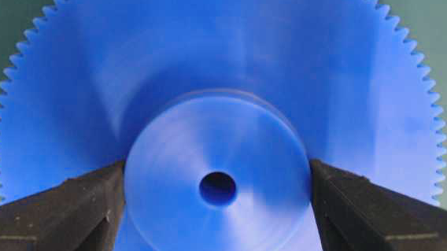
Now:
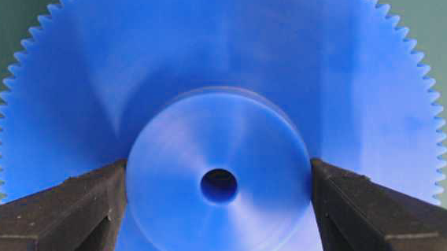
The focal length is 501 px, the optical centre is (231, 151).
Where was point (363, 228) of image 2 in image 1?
on the gripper
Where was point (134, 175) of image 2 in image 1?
moved
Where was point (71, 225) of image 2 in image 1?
on the gripper
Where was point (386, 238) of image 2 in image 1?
on the gripper
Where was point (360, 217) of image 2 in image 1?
on the gripper
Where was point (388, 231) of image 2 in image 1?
on the gripper
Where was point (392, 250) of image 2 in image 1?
on the gripper
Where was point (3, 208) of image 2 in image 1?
on the gripper
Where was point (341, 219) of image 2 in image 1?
on the gripper
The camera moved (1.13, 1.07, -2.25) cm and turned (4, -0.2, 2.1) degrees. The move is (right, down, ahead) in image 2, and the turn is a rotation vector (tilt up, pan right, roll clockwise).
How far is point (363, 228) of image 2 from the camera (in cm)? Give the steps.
Same point in image 1: it moves with the camera, so can't triangulate
Depth ~ 10.8 cm
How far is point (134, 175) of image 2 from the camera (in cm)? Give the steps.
Same point in image 1: it moved, so can't triangulate
Depth ~ 16.0 cm
